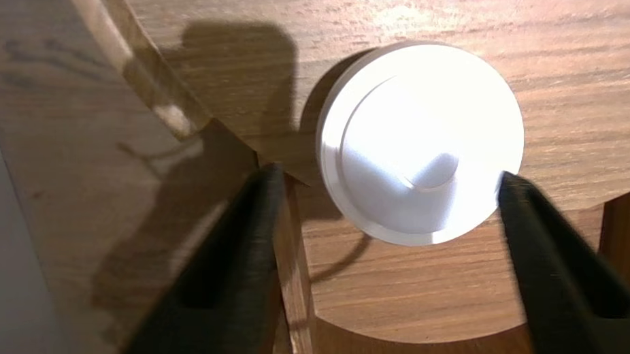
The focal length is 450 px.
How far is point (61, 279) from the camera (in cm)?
92.8
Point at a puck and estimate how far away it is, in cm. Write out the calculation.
Pixel: (419, 141)
Edge pixels: (316, 144), (524, 144)
Apparent span = 524 - 316 = 208 px
Real span ≈ 7.5 cm
Depth = focal length * real span / apparent span = 450 * 7.5 / 208 = 16.2 cm
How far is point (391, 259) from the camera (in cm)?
34.9
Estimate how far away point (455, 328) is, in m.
0.375
